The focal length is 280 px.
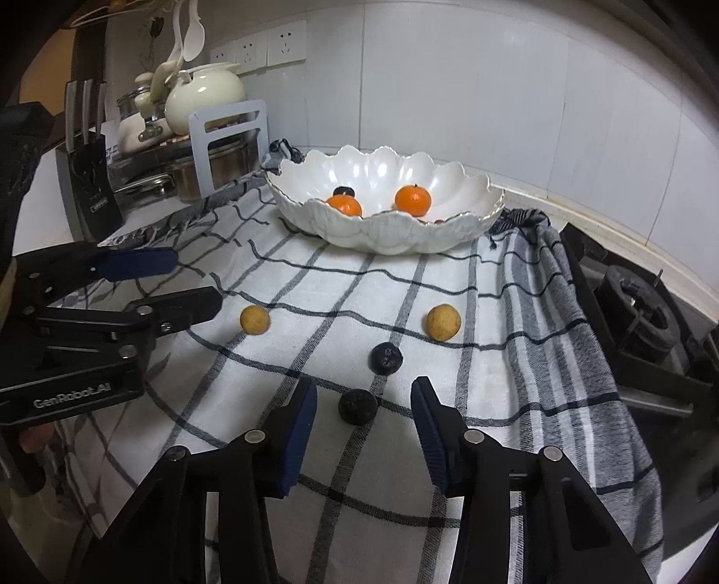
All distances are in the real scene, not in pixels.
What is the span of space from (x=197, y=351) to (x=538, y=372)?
9.90 inches

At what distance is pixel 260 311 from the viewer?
0.636 ft

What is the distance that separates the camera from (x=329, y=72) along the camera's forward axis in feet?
1.149

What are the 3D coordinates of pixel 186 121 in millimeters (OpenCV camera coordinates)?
(-305, -321, 319)

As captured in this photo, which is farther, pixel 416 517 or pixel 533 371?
pixel 533 371

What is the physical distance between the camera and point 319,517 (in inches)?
4.34

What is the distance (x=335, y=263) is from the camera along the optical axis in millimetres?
269

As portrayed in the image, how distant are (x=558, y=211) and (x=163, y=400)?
56.5 centimetres

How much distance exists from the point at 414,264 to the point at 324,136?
13.75 inches

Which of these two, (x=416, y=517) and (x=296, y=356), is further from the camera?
(x=296, y=356)

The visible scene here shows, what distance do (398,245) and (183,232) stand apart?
11.74 inches

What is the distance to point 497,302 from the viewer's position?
235 mm

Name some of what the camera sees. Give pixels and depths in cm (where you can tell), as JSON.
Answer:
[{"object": "gas stove", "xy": [638, 315]}, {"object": "knife block", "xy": [88, 180]}, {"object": "cream teapot", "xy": [205, 92]}, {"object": "white scalloped bowl", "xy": [405, 238], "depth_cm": 22.6}]

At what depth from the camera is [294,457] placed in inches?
2.98

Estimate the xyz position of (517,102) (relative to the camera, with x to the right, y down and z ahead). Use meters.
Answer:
(0.237, -0.320, 0.289)

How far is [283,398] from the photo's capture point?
0.162 metres

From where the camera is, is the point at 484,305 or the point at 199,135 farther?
the point at 199,135

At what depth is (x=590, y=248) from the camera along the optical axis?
0.754 feet
